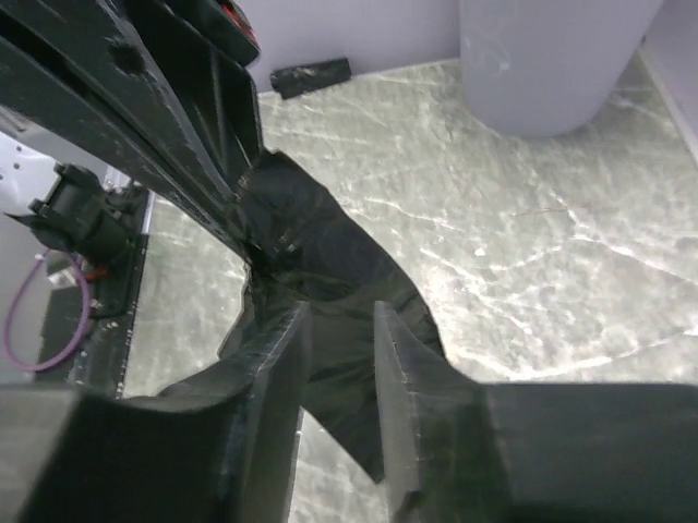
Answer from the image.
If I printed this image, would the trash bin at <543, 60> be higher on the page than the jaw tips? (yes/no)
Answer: Yes.
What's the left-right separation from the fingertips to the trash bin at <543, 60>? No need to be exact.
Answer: 8 inches to the right, more or less.
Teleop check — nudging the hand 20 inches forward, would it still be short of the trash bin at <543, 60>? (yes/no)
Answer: No.
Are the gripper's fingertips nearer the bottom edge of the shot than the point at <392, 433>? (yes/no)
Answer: No.
